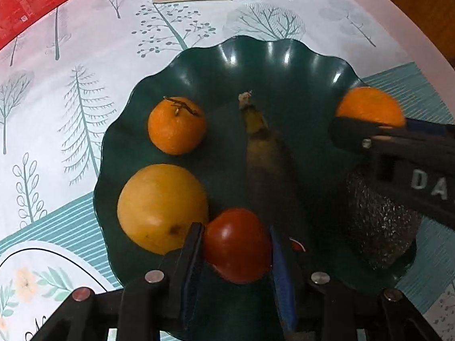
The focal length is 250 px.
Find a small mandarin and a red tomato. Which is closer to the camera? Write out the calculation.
Small mandarin: at (177, 126), depth ≈ 15.1 cm
Red tomato: at (237, 250), depth ≈ 10.3 cm
Depths: 10.3 < 15.1
Closer to the camera: red tomato
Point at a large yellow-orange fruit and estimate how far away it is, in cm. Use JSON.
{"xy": [163, 208], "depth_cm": 11.7}
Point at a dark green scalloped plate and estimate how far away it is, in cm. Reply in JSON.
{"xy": [275, 66], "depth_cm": 19.4}
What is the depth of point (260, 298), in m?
0.143
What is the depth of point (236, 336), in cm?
12.4
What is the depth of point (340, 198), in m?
0.143
